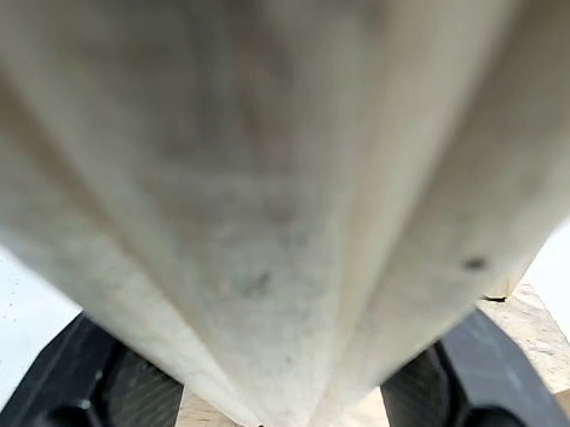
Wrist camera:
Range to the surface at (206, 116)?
It's roughly 36 millimeters from the lens.
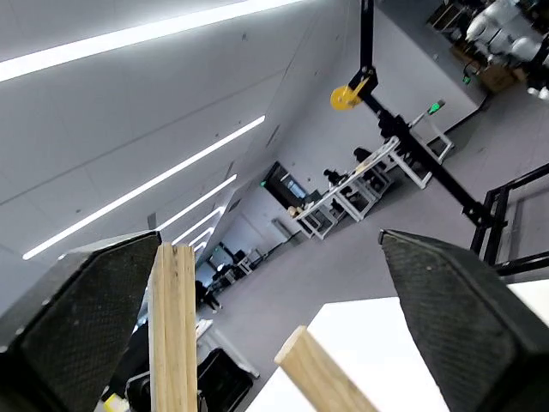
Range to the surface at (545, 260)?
It's roughly 1114 millimeters from the lens.
